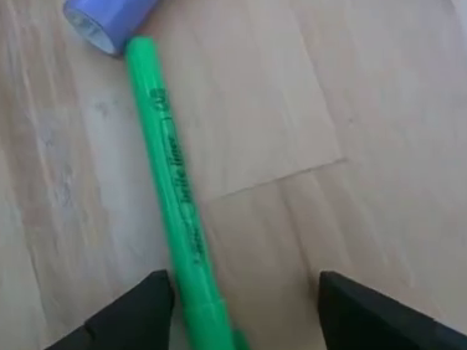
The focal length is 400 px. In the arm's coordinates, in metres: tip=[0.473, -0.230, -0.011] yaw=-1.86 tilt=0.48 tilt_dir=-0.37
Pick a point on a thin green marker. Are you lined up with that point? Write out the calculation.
Thin green marker: pixel (174, 225)
Spot straight below the gripper: (240, 286)
Offset right in the image ≈ -0.018 m
Offset up in the image ≈ 0.014 m
Image right, in the arm's axes = (cos(yaw), sin(yaw)) = (cos(-1.86), sin(-1.86)) = (-0.285, -0.958)
Image up, in the arm's axes = (-sin(yaw), cos(yaw)) = (0.958, -0.285)
Move = offset right × image right + offset up × image up = -0.018 × (-0.285, -0.958) + 0.014 × (0.958, -0.285) = (0.019, 0.013) m
Goal = tip + move = (0.473, -0.230) + (0.019, 0.013) = (0.492, -0.217) m
Length of the move = √(0.019² + 0.013²) = 0.023 m
Lined up (within 0.02 m)? 0.023 ≥ 0.02, so no
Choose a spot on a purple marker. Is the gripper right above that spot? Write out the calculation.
Purple marker: pixel (113, 11)
Spot straight below the gripper: (240, 286)
Offset right in the image ≈ -0.031 m
Offset up in the image ≈ 0.061 m
Image right, in the arm's axes = (cos(yaw), sin(yaw)) = (cos(-1.86), sin(-1.86)) = (-0.285, -0.958)
Image up, in the arm's axes = (-sin(yaw), cos(yaw)) = (0.958, -0.285)
Move = offset right × image right + offset up × image up = -0.031 × (-0.285, -0.958) + 0.061 × (0.958, -0.285) = (0.067, 0.012) m
Goal = tip + move = (0.473, -0.230) + (0.067, 0.012) = (0.540, -0.218) m
Length of the move = √(0.067² + 0.012²) = 0.068 m
Lined up (within 0.02 m)? 0.068 ≥ 0.02, so no
